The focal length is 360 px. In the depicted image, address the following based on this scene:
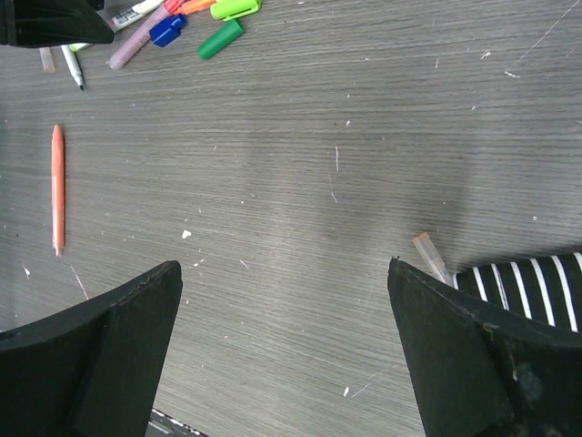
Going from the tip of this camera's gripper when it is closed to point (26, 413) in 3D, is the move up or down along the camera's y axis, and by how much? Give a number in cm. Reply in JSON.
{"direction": "down", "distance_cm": 1.7}

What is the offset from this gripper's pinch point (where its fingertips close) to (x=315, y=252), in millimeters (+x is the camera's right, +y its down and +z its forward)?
(23, 4, 113)

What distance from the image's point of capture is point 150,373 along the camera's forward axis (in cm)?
11.6

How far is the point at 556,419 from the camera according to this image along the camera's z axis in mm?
60

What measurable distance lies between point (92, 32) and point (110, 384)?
0.317m

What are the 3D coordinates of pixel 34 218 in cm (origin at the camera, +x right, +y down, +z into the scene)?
(-30.5, -0.6, 42.7)

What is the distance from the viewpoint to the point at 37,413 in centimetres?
6.6

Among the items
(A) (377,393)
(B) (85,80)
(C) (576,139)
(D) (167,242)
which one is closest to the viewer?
(C) (576,139)

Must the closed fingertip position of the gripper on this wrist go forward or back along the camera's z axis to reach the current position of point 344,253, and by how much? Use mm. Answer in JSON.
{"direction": "forward", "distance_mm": 103}

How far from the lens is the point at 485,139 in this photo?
20.5 cm

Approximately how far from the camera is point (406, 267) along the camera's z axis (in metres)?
0.129

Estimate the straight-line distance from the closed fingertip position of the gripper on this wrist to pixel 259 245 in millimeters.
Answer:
136

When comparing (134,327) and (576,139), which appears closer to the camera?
(134,327)

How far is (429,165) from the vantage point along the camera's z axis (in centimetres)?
22.1

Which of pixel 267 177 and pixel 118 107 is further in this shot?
pixel 118 107

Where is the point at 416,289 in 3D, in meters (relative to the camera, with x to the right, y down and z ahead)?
(0.042, 0.021, 0.115)

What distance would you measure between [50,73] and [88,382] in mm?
415

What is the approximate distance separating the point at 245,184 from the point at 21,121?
32.2 cm

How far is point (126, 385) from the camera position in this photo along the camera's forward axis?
10.0 centimetres

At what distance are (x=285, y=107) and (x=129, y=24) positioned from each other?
18.2 centimetres

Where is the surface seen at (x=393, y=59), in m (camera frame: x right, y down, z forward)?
(0.067, -0.102, 0.223)

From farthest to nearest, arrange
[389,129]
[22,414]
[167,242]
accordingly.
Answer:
1. [167,242]
2. [389,129]
3. [22,414]

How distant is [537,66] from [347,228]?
0.141 m

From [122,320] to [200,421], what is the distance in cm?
29.3

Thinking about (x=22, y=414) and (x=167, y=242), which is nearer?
(x=22, y=414)

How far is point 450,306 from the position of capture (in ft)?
0.302

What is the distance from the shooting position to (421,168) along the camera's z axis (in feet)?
0.731
